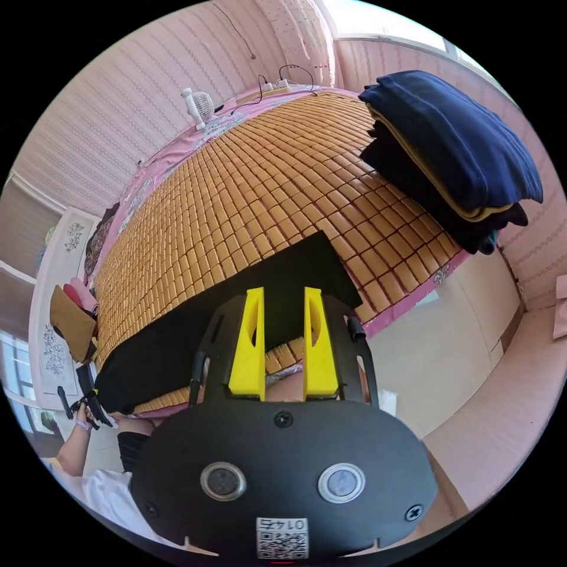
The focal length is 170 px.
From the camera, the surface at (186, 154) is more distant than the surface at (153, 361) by 257 millimetres.
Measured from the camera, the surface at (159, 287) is 322 millimetres away.
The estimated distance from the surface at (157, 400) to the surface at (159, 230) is 462 millimetres.
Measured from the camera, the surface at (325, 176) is 252 millimetres away.
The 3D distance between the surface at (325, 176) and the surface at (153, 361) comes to 510 millimetres.
